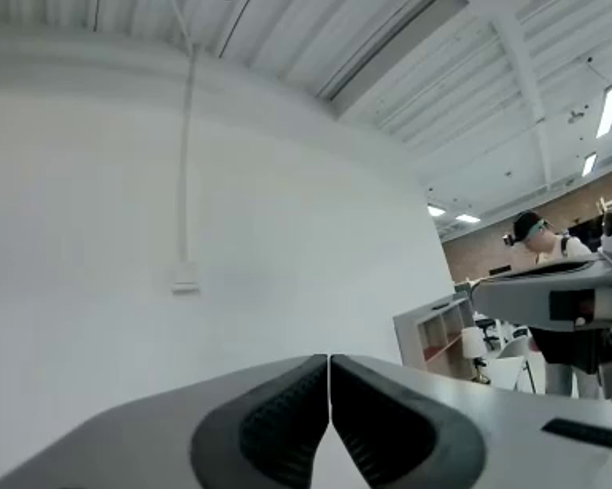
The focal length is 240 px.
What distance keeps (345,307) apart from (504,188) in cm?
399.9

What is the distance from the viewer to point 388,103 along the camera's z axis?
162.4cm

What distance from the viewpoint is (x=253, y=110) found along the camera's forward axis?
3.681 feet

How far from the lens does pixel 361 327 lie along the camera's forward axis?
1.08m

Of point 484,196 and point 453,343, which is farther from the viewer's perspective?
point 484,196

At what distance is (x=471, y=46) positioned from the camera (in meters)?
1.11

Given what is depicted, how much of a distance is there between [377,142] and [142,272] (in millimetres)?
1800

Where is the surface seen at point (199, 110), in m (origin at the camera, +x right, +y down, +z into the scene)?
(-0.479, -0.590, 0.941)

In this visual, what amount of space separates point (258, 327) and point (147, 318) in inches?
14.21

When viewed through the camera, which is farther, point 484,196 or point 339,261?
point 484,196

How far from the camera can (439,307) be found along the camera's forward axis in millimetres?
1441

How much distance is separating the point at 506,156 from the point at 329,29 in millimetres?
2761

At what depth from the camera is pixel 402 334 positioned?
117.4cm

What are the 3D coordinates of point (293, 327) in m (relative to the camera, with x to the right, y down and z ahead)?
(-0.051, 0.319, 0.892)

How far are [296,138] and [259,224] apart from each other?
584mm

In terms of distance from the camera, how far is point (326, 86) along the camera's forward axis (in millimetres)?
1441

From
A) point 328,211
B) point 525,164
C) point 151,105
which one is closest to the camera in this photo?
point 151,105

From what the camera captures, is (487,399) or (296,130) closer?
(487,399)

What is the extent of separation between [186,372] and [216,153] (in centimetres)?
81.3

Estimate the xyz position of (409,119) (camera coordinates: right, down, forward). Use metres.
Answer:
(0.873, -1.076, 1.800)

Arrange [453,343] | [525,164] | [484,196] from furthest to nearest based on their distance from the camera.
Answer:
[484,196] → [525,164] → [453,343]

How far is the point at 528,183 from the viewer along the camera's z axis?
10.184ft

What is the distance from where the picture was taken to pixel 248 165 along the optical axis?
3.304 ft
